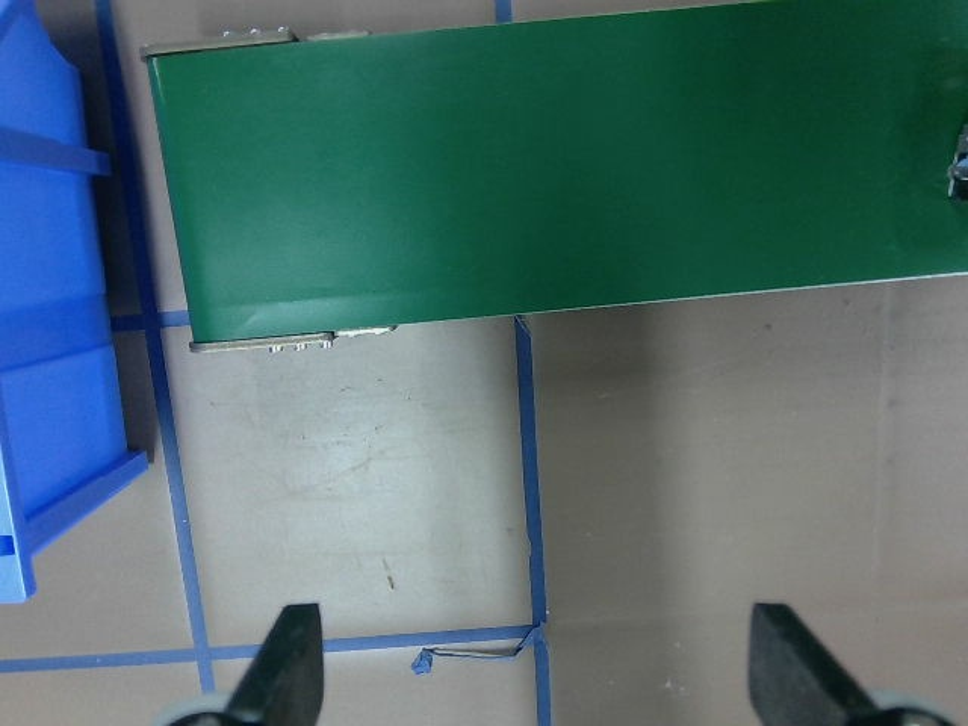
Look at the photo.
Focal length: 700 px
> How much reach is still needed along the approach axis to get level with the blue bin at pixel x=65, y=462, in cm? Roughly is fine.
23
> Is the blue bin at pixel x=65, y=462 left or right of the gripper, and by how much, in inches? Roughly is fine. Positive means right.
-10
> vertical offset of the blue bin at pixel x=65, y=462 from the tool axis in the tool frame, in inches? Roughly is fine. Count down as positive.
1
